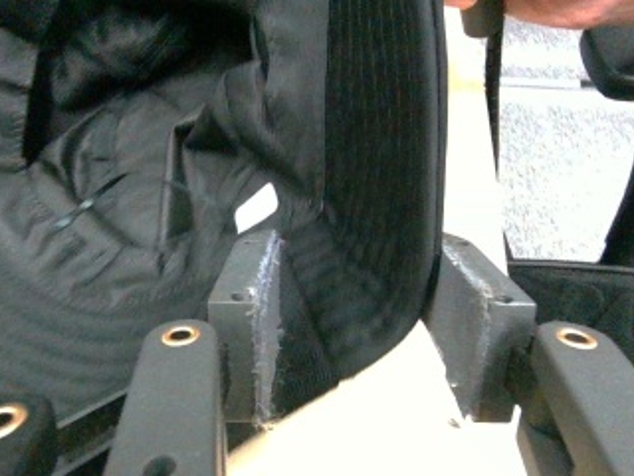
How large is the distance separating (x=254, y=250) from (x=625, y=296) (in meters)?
0.377

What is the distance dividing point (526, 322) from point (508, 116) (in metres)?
1.377

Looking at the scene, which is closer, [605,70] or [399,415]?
[399,415]

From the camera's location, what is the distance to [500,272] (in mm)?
84

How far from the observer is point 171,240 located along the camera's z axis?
23.9 cm

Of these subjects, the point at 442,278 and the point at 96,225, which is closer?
the point at 442,278

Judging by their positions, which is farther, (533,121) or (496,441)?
(533,121)

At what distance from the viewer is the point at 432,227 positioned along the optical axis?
3.97 inches

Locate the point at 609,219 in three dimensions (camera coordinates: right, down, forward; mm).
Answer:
(732, -47, 1075)

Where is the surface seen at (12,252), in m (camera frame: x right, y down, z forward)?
(-0.165, 0.008, 0.231)

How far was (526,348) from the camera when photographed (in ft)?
0.245

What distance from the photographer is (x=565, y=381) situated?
0.060 meters

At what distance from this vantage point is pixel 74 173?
268 mm

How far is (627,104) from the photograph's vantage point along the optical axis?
129.0 centimetres

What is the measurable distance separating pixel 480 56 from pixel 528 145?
3.380 ft

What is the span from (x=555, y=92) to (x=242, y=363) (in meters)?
1.540

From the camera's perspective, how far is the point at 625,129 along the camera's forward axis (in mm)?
1234
